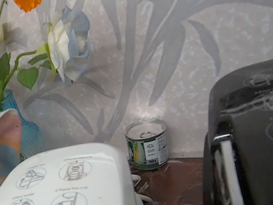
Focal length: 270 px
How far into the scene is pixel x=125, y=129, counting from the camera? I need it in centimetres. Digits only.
55.2
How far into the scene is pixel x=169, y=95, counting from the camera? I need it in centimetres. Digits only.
55.1
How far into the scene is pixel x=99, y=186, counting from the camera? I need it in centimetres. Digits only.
15.9
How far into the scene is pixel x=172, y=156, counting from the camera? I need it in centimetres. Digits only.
55.9
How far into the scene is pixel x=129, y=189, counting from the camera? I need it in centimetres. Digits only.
16.4
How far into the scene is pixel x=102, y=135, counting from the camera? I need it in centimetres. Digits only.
60.2
